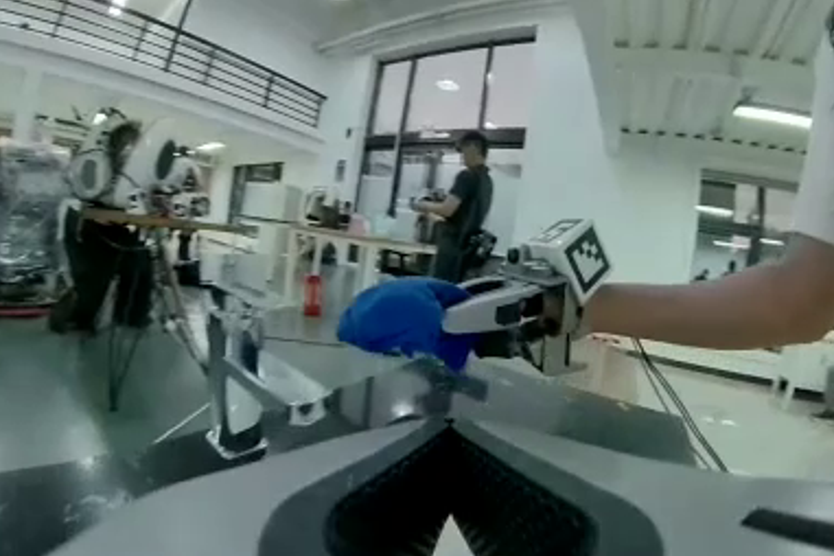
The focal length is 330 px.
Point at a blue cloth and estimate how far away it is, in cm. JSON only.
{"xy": [397, 316], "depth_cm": 27.7}
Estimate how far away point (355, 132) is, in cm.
602.6
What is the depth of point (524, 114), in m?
4.927
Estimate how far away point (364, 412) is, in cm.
44.2
